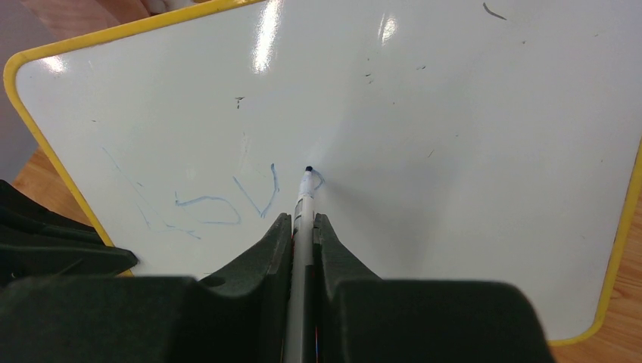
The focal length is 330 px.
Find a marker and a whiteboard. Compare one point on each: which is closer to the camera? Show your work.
Marker: pixel (300, 348), depth: about 8.7 cm
Whiteboard: pixel (458, 113), depth: about 16.7 cm
Comparison: 8.7 < 16.7
Closer: marker
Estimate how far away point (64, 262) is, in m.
0.23
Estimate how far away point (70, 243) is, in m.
0.23
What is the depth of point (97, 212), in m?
0.23
